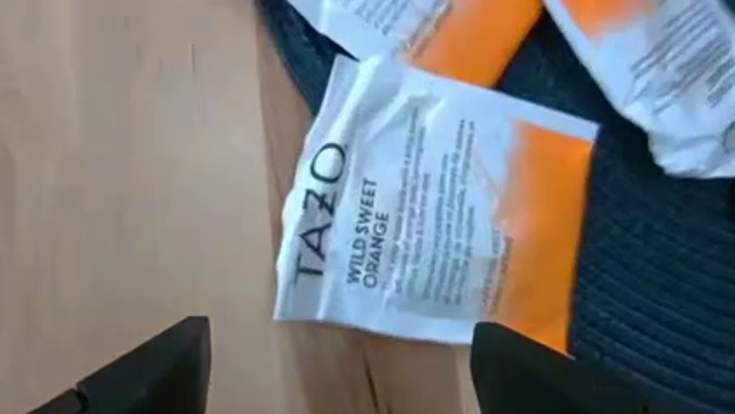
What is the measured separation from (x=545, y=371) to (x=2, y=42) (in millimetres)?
132

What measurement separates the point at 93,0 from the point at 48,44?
0.02 m

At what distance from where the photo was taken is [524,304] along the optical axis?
14.5 centimetres

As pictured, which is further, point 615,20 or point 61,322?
point 615,20

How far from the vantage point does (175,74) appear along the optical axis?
13.7cm

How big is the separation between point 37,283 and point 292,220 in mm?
58

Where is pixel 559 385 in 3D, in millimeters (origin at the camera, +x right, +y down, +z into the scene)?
(26, 25, 80)

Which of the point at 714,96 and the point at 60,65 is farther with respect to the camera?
the point at 714,96

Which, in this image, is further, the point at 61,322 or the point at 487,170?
the point at 487,170

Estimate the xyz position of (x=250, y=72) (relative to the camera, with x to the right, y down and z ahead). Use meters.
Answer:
(-0.030, -0.034, 0.142)

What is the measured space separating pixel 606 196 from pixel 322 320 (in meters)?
0.09

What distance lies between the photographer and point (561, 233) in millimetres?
153

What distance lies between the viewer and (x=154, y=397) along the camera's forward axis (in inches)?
2.77

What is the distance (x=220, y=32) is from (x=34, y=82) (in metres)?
0.05

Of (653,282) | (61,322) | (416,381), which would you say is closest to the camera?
(61,322)

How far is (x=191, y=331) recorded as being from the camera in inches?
3.67

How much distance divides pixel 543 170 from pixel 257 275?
79 millimetres

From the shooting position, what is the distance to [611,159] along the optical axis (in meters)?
0.17

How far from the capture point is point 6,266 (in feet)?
0.37

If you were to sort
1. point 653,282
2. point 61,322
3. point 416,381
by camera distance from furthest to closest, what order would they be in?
1. point 653,282
2. point 416,381
3. point 61,322

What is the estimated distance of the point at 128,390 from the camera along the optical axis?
69mm

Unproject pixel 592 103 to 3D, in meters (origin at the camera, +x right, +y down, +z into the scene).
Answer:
(0.063, -0.029, 0.170)

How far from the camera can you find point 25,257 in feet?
0.37
